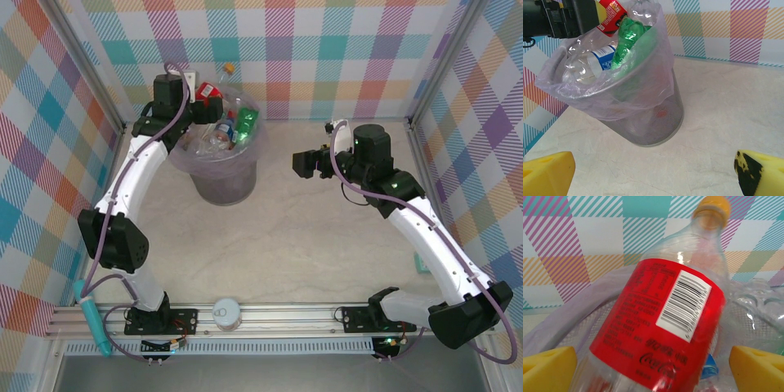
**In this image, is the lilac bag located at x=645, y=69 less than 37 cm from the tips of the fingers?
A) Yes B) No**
A) Yes

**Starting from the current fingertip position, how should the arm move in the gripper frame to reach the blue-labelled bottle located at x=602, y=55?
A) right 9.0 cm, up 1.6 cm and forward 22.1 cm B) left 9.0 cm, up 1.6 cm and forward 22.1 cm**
B) left 9.0 cm, up 1.6 cm and forward 22.1 cm

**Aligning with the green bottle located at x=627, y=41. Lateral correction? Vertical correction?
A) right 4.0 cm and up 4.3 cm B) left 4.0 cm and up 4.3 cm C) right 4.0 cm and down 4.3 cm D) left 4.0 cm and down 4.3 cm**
B) left 4.0 cm and up 4.3 cm

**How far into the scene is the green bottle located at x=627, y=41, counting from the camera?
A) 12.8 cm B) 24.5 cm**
B) 24.5 cm

